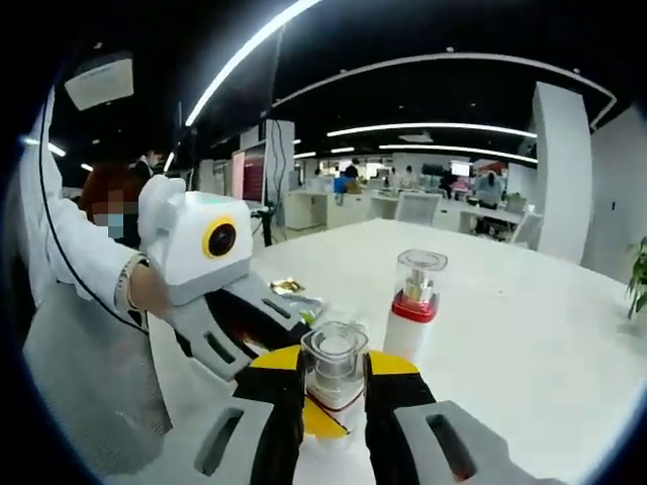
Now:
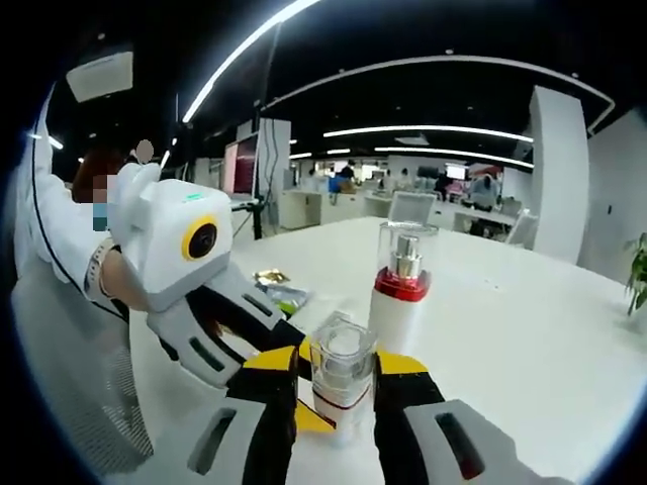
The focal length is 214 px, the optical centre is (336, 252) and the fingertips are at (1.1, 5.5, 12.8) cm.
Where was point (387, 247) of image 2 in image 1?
[403, 274]
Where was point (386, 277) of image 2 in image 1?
[401, 301]
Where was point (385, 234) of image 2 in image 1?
[402, 266]
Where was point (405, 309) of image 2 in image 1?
[418, 329]
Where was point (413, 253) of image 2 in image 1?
[425, 281]
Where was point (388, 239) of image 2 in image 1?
[404, 270]
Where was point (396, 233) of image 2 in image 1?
[411, 267]
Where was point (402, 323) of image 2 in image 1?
[415, 342]
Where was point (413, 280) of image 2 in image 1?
[425, 304]
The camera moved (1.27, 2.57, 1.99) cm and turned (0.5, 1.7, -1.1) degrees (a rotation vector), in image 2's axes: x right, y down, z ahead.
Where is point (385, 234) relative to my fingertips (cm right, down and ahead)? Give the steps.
Same point in image 1: (402, 266)
Lens distortion: small
With the camera's turn undone = (402, 266) rotated by (-0.5, -1.7, 1.1) degrees = (395, 269)
Disparity in y = 269 − 234 = 35 px
Pixels from centre = 269 − 252 = 17 px
Depth = (focal length × move down − pixels from centre × move ahead) / disparity = (214 × 2.57 − 17 × 1.99) / 35 = (549.98 − 33.83) / 35 = 516.15 / 35 = 14.7 cm
Right of the camera = (x − centre x) × depth / focal length = (385 − 336) × 14.7 / 214 = 3.4 cm
Down from the camera = (y − centre y) × depth / focal length = (234 − 252) × 14.7 / 214 = -1.2 cm
Offset = (right, down, depth) − fingertips = (3.4, -1.2, 14.7) − (1.1, 5.5, 12.8) = (2.3, -6.7, 1.9) cm
Would closing now pinch that exact spot? no
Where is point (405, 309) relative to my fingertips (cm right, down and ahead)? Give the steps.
Same point in image 1: (418, 329)
Lens distortion: too large to triangulate
Depth by eye ≈ 13.9 cm
Right of the camera ≈ 4.8 cm
Down from the camera ≈ 4.0 cm
Offset = (right, down, depth) − fingertips = (4.8, 4.0, 13.9) − (1.1, 5.5, 12.8) = (3.7, -1.5, 1.1) cm
Would closing now pinch that exact spot? maybe
